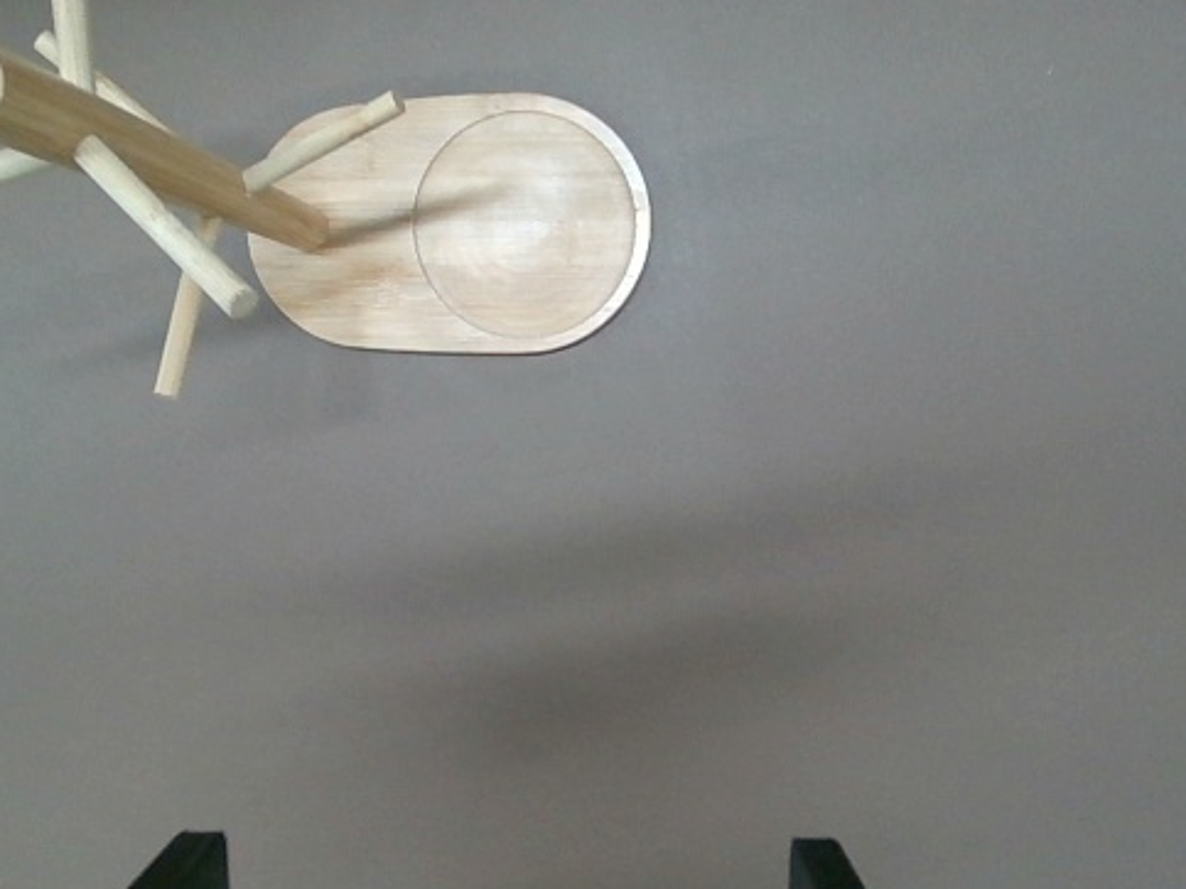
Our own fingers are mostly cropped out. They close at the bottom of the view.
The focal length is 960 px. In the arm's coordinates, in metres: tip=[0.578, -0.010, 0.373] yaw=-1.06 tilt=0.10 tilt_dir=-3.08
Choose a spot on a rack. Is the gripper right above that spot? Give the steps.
Rack: pixel (455, 227)
Where the gripper would land: (581, 488)
Offset right in the image ≈ -0.064 m
Offset up in the image ≈ 0.144 m
Image right, in the arm's axes = (cos(yaw), sin(yaw)) = (cos(-1.06), sin(-1.06)) = (0.489, -0.872)
Image up, in the arm's axes = (-sin(yaw), cos(yaw)) = (0.872, 0.489)
Move = offset right × image right + offset up × image up = -0.064 × (0.489, -0.872) + 0.144 × (0.872, 0.489) = (0.094, 0.126) m
New position = tip + move = (0.578, -0.010) + (0.094, 0.126) = (0.672, 0.116) m
Length of the move = √(0.094² + 0.126²) = 0.157 m
Lined up (within 0.02 m)? 0.157 ≥ 0.02, so no
